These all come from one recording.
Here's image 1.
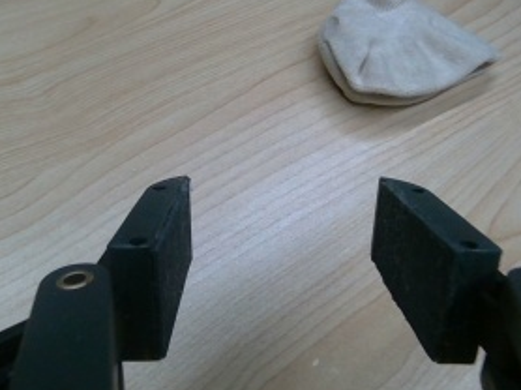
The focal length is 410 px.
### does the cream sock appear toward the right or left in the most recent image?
Right.

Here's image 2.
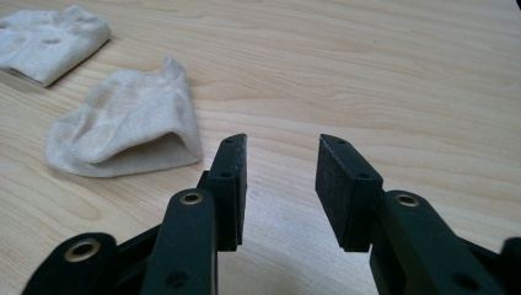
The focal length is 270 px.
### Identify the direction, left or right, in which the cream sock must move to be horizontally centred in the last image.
Right.

